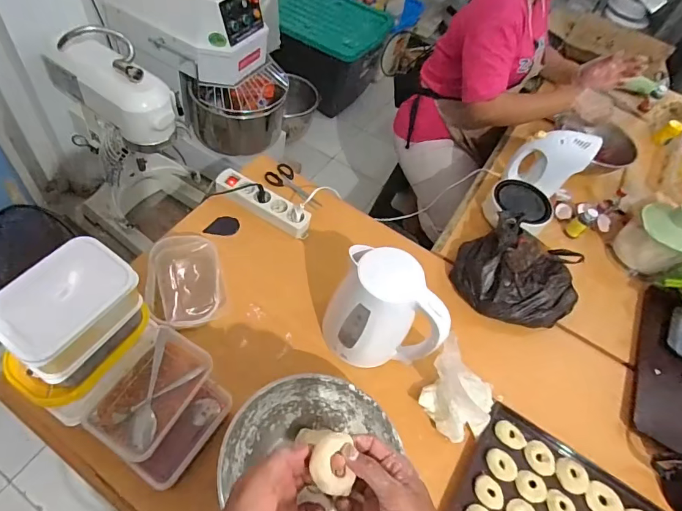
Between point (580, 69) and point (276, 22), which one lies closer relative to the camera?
point (580, 69)

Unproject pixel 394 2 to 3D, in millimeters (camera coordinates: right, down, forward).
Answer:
(257, -1272, 2176)

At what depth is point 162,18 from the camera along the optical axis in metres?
1.309

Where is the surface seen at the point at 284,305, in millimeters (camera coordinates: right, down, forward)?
(-115, 100, 833)

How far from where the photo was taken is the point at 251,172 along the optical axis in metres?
1.006

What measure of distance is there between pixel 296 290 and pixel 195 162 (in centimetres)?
100.0

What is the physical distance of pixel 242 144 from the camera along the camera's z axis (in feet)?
5.197

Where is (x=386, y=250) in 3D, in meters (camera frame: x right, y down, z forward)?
(0.071, -0.008, 0.697)

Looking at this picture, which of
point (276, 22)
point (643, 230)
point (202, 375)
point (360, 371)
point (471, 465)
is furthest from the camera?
point (276, 22)

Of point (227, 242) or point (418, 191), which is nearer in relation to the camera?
point (227, 242)

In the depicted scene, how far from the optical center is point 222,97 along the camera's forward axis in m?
1.443

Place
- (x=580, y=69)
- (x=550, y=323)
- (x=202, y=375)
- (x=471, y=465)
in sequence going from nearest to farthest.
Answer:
(x=202, y=375)
(x=471, y=465)
(x=550, y=323)
(x=580, y=69)

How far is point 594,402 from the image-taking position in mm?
865

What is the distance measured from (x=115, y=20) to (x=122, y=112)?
1.534 ft

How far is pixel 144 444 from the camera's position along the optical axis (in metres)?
0.571

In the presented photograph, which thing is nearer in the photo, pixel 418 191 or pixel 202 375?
pixel 202 375

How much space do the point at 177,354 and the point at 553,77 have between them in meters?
1.325

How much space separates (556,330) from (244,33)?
1235 mm

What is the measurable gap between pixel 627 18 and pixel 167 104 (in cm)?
213.7

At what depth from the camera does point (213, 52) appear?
1.318 metres

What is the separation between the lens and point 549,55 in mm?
1334

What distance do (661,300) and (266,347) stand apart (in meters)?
0.853

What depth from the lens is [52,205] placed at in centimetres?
157.7
